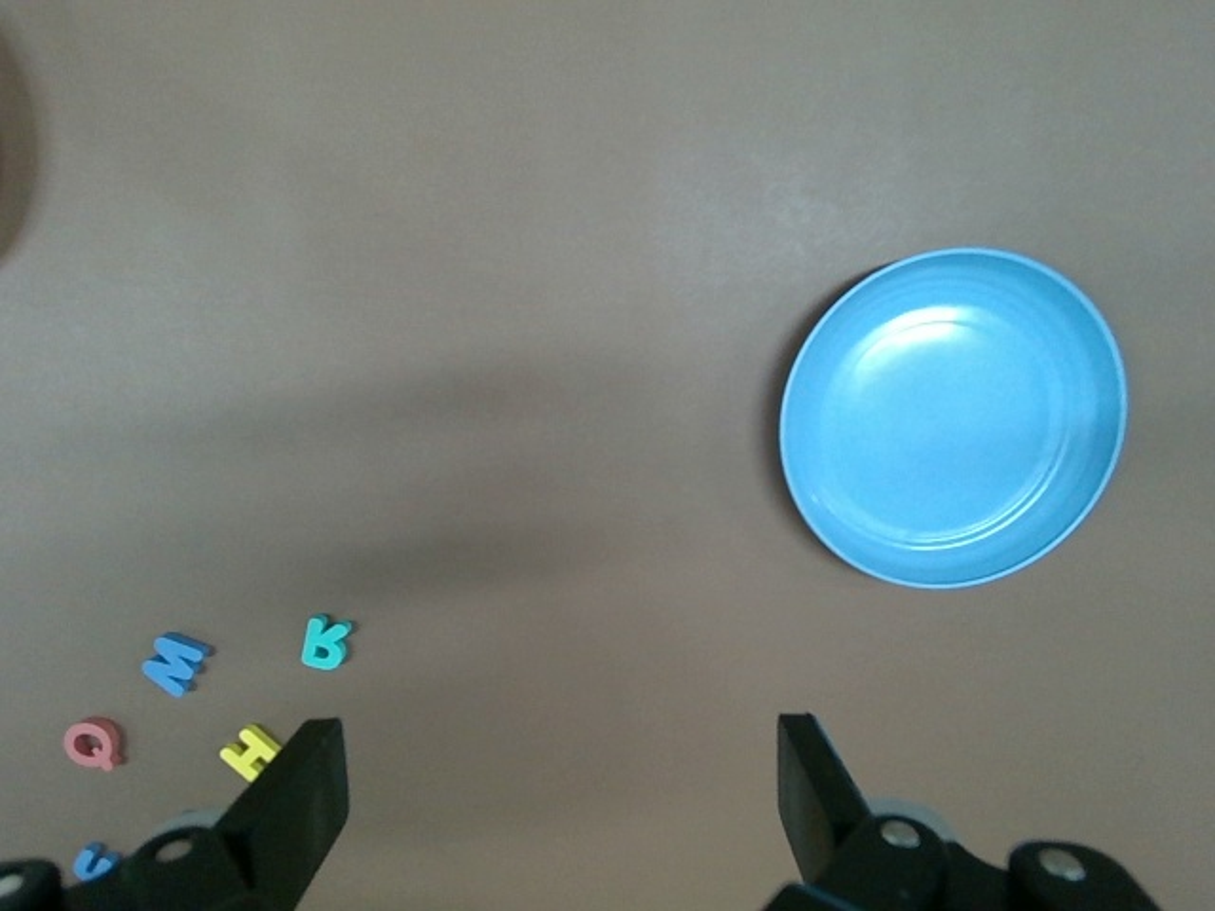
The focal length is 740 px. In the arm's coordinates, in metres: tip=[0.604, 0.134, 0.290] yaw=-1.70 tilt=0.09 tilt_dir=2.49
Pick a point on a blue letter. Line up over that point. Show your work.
Blue letter: pixel (175, 665)
Spot straight below the gripper: (609, 465)
Offset right in the picture ≈ -0.288 m
Offset up in the picture ≈ -0.131 m
Picture right, in the arm's axes = (cos(yaw), sin(yaw)) = (cos(-1.70), sin(-1.70)) = (-0.129, -0.992)
Picture up, in the arm's axes = (-sin(yaw), cos(yaw)) = (0.992, -0.129)
Move = offset right * picture right + offset up * picture up = -0.288 * (-0.129, -0.992) + (-0.131) * (0.992, -0.129) = (-0.093, 0.303) m
Goal = tip + move = (0.604, 0.134) + (-0.093, 0.303) = (0.511, 0.437) m
Length of the move = sqrt((-0.093)^2 + 0.303^2) = 0.317 m
Lined up already (within 0.02 m)? 0.317 >= 0.02, so no
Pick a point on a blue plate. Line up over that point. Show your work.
Blue plate: pixel (955, 407)
Spot straight below the gripper: (609, 465)
Offset right in the picture ≈ 0.206 m
Offset up in the picture ≈ 0.035 m
Picture right, in the arm's axes = (cos(yaw), sin(yaw)) = (cos(-1.70), sin(-1.70)) = (-0.129, -0.992)
Picture up, in the arm's axes = (-sin(yaw), cos(yaw)) = (0.992, -0.129)
Move = offset right * picture right + offset up * picture up = 0.206 * (-0.129, -0.992) + 0.035 * (0.992, -0.129) = (0.008, -0.209) m
Goal = tip + move = (0.604, 0.134) + (0.008, -0.209) = (0.612, -0.075) m
Length of the move = sqrt(0.008^2 + (-0.209)^2) = 0.209 m
Lined up already (within 0.02 m)? 0.209 >= 0.02, so no
